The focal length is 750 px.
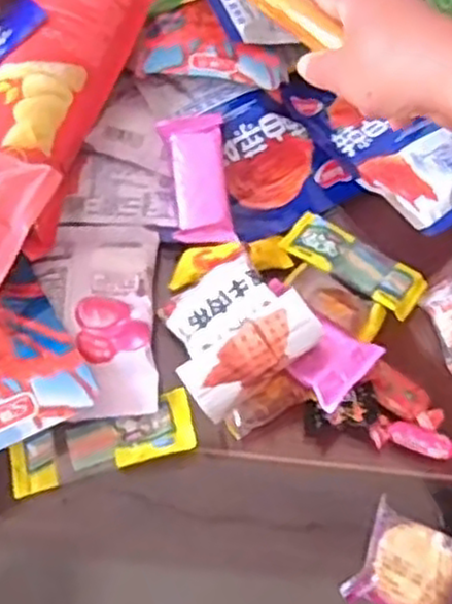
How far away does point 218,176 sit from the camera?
50.5cm

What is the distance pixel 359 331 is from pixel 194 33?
249 millimetres

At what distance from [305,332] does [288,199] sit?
0.467 feet

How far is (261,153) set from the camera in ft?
1.728

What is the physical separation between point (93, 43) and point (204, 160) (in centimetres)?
10.7

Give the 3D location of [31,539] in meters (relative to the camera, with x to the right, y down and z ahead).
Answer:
(-0.198, 0.240, 0.828)

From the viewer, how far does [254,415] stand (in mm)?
445

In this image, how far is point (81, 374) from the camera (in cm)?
44.1

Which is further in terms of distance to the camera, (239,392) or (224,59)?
(224,59)

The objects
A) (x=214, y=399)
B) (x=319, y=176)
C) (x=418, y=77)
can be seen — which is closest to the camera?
(x=418, y=77)

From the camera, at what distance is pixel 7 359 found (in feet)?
1.469

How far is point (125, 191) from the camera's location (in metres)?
0.517

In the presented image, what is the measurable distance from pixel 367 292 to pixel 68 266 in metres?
0.192

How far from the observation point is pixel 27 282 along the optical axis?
0.484 meters

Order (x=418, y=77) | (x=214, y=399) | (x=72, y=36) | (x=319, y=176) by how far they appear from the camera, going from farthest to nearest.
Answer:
(x=319, y=176)
(x=72, y=36)
(x=214, y=399)
(x=418, y=77)

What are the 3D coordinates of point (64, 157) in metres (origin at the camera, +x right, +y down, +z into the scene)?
(-0.105, -0.095, 0.491)

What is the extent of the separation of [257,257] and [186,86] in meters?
0.145

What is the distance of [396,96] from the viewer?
1.216 feet

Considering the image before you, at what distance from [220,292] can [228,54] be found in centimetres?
18.8

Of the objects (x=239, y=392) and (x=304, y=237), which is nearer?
(x=239, y=392)

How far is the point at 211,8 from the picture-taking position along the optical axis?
1.771ft

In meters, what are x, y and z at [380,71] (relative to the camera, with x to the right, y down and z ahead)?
(0.080, -0.119, 0.374)
